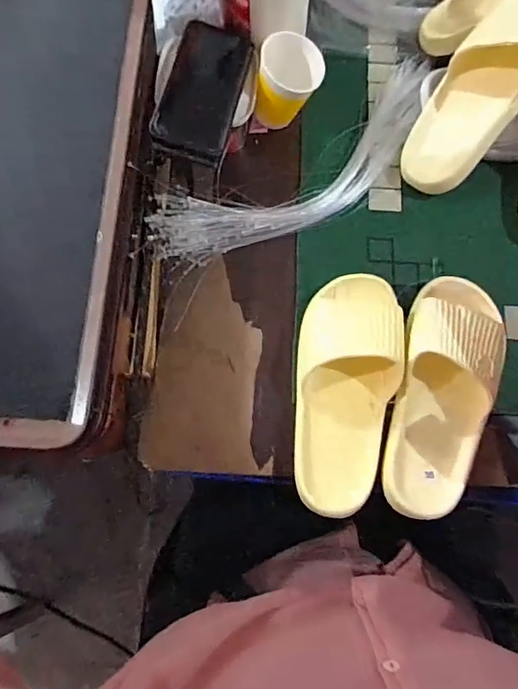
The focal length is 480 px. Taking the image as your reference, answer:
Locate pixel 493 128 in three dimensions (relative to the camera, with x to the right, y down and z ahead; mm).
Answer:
(252, -233, 508)

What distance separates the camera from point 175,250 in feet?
1.755

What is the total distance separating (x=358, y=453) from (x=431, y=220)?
0.961 ft

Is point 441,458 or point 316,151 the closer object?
point 441,458

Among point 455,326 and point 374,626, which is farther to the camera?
point 455,326

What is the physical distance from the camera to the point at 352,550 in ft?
1.753

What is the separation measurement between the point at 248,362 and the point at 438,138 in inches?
13.13

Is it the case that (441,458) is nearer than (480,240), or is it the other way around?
(441,458)

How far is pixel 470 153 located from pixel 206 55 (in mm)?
333

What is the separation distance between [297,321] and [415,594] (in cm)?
28.6

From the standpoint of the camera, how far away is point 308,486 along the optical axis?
45.6 cm

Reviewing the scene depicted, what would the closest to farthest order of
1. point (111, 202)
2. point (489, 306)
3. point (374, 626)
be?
point (374, 626) → point (111, 202) → point (489, 306)

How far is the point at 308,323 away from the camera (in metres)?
0.503

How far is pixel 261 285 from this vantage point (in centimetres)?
53.7

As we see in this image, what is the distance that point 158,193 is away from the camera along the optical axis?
0.514 metres

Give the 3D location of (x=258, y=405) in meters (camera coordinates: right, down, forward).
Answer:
(0.000, 0.064, 0.500)

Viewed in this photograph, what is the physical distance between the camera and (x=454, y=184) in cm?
52.7

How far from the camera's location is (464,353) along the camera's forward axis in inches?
17.75

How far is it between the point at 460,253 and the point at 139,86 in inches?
15.85

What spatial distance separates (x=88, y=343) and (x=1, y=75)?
31.3 cm

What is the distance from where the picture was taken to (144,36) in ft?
1.667

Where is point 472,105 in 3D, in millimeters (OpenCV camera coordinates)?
(233, -261, 516)

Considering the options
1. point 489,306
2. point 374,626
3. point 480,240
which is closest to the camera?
point 374,626
